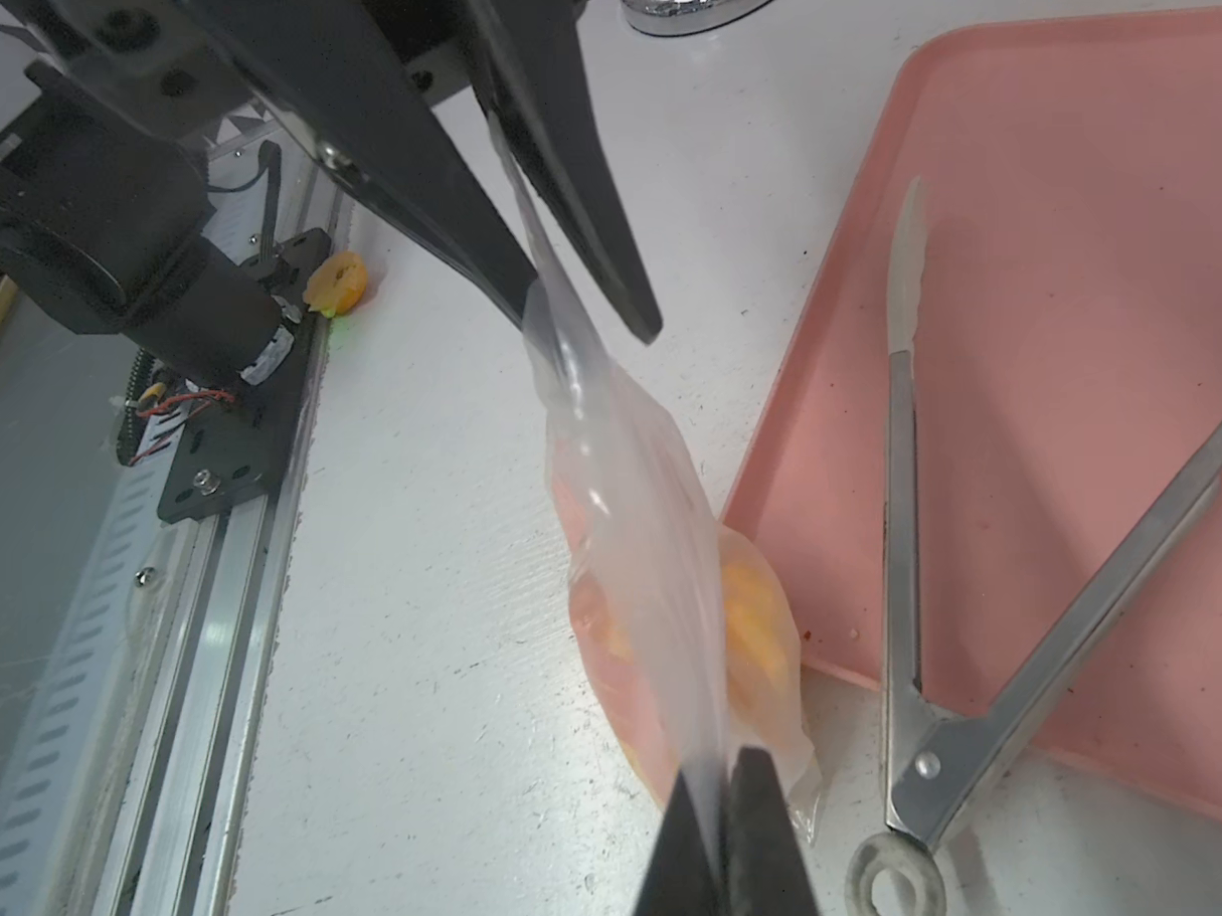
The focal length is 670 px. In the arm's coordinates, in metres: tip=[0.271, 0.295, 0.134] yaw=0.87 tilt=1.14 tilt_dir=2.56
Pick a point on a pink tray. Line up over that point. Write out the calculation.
Pink tray: pixel (1131, 145)
Spot straight below the gripper: (797, 883)
Gap right in the picture ≈ 0.168 m
Gap up in the picture ≈ 0.244 m
Picture right, in the arm's axes = (cos(yaw), sin(yaw)) = (cos(0.87), sin(0.87)) = (0.645, 0.764)
Picture up, in the arm's axes = (-sin(yaw), cos(yaw)) = (-0.764, 0.645)
Move = gap right * picture right + gap up * picture up = 0.168 * (0.645, 0.764) + 0.244 * (-0.764, 0.645) = (-0.078, 0.286) m
Goal = tip + move = (0.271, 0.295) + (-0.078, 0.286) = (0.193, 0.581) m
Distance to move = sqrt((-0.078)^2 + 0.286^2) = 0.296 m
Lined up to begin with (within 0.02 m)? 0.296 >= 0.02, so no
